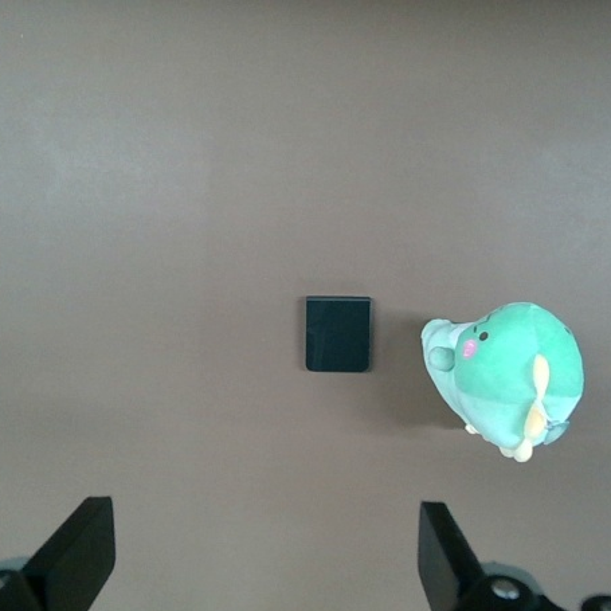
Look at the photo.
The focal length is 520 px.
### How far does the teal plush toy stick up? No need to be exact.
187 millimeters.

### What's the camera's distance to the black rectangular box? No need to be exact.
581 millimeters.

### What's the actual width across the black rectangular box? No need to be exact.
72 millimeters.

